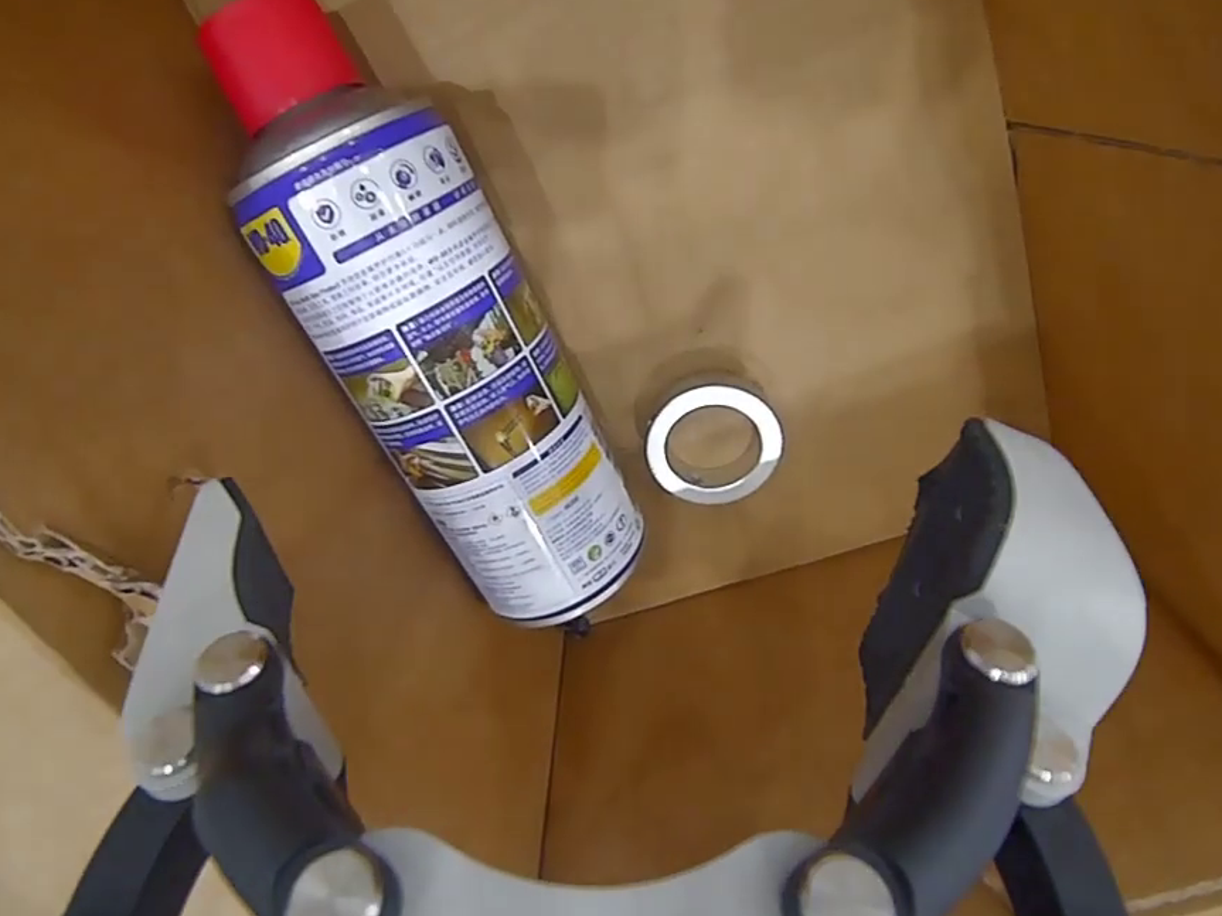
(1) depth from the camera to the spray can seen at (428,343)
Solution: The depth is 175 mm.
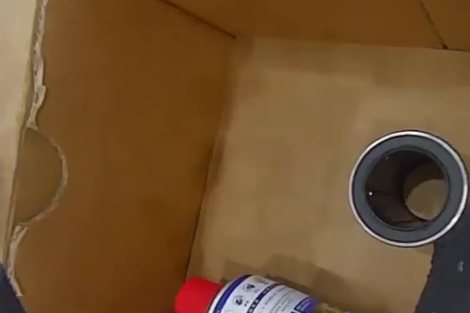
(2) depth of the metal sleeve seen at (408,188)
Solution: The depth is 243 mm.
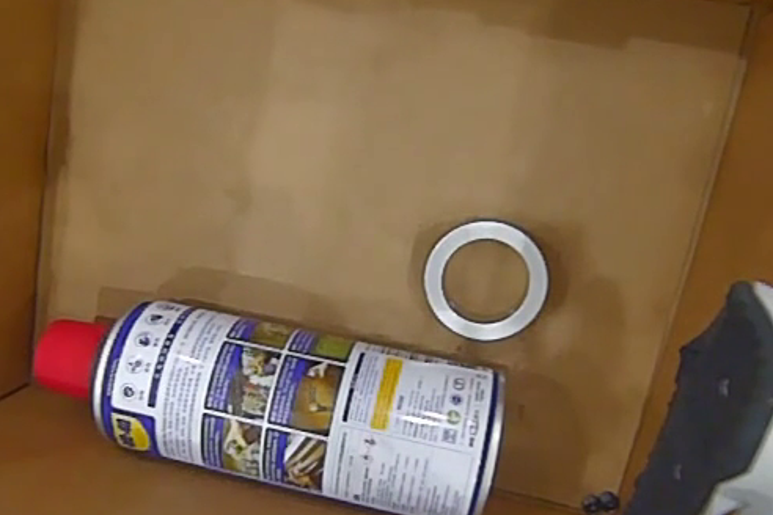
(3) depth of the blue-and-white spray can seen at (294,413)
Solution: The depth is 279 mm.
